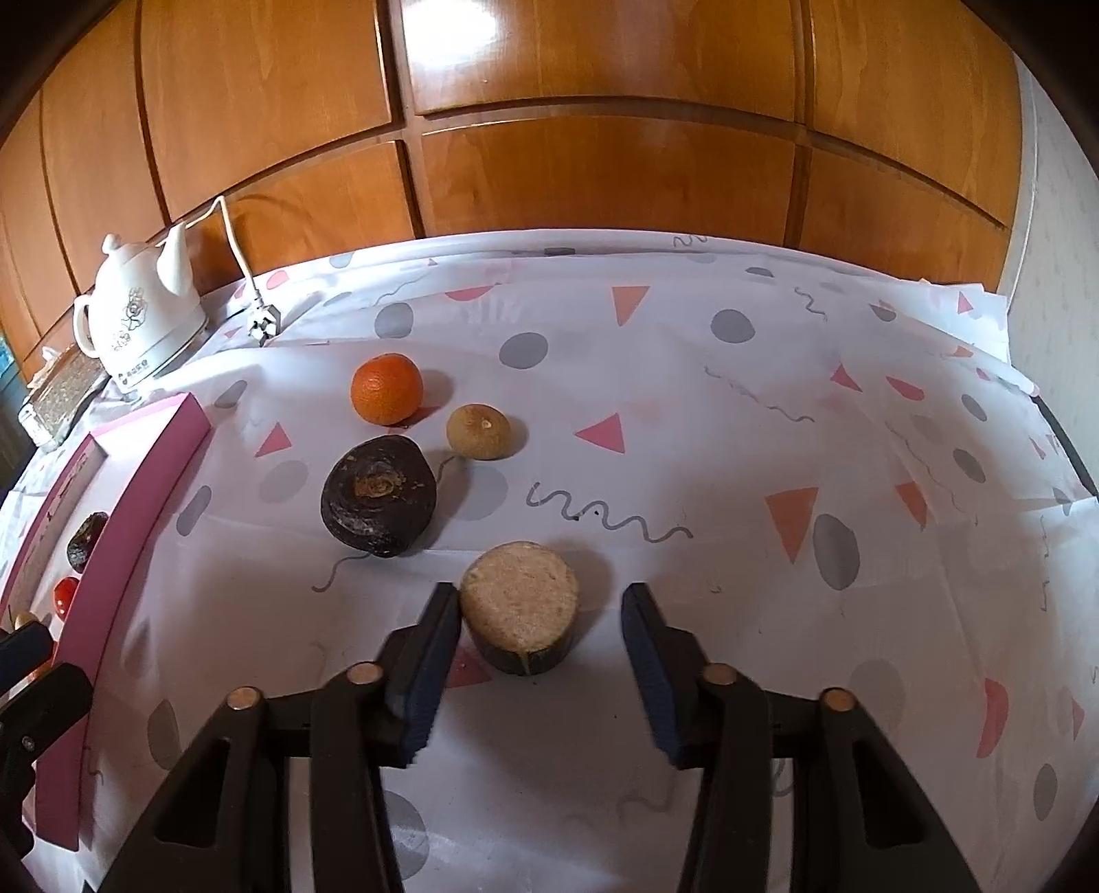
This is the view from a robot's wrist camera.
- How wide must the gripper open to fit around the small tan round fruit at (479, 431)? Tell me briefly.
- I'd estimate 3.1 cm.
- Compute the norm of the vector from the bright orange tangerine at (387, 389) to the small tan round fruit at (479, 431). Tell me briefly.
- I'd say 5.7 cm.
